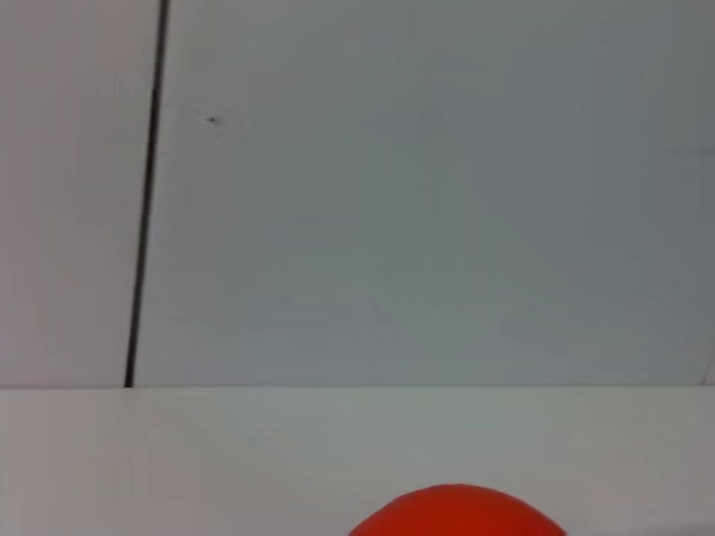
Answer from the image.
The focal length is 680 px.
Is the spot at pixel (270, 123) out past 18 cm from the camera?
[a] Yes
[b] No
[a]
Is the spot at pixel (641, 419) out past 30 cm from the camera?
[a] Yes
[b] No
[a]
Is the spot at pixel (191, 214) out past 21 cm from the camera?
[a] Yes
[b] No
[a]
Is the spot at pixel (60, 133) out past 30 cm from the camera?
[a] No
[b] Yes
[b]
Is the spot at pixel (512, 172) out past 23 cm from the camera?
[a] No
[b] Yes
[b]
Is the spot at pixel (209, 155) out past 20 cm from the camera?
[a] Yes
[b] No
[a]
